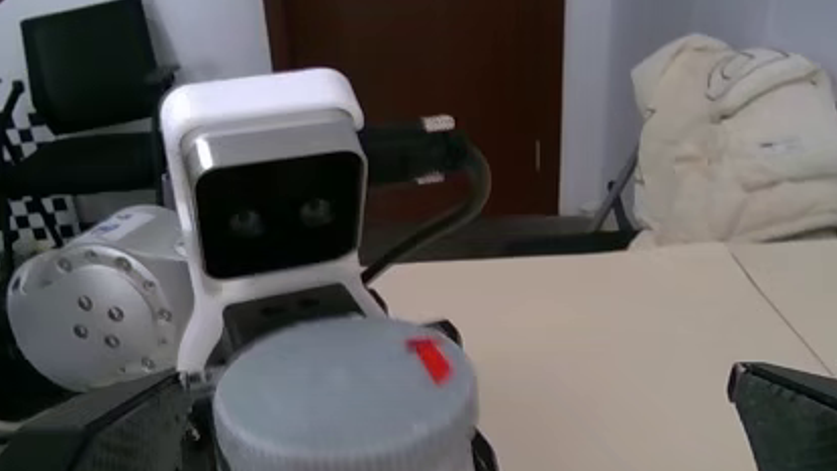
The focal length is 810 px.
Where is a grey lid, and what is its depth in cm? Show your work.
Location: (350, 403)
Opposite edges: (217, 424), (473, 384)
Apparent size = √((473 − 217)² + (424 − 384)²) = 259 px
Real size ≈ 4.5 cm
Depth = focal length × real size ÷ apparent size = 810 × 4.5 ÷ 259 = 14.1 cm
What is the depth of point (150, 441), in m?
0.088
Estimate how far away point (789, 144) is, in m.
1.006
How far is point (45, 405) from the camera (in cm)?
31.2
